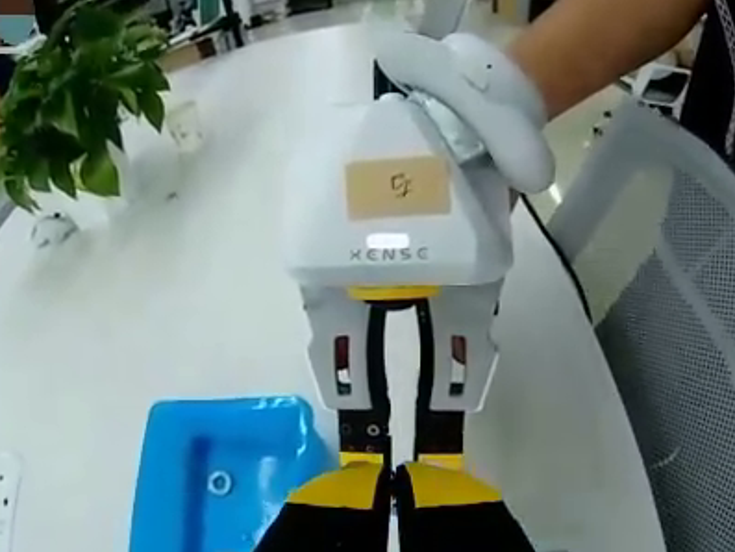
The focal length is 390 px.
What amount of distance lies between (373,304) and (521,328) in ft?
0.605

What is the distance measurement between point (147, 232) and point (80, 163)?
144 mm

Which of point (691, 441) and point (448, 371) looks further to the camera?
point (691, 441)

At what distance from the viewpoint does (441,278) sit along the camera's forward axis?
97mm

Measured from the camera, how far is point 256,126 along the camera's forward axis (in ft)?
2.204

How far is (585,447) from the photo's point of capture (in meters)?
0.221

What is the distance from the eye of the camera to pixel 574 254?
1.185 feet

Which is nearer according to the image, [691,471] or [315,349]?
[315,349]

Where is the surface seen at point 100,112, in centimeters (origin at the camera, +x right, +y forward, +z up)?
(-36.1, 40.3, 22.1)

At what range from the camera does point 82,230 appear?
0.543m

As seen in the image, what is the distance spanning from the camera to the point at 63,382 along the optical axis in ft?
1.068

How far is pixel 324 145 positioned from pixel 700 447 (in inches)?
12.46

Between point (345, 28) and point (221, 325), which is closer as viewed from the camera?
point (221, 325)

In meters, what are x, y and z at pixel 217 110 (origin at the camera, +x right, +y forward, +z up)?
(-0.350, 0.801, 0.382)

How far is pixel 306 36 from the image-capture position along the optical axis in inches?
51.20

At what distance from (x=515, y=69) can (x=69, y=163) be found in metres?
0.542

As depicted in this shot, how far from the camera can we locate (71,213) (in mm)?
516
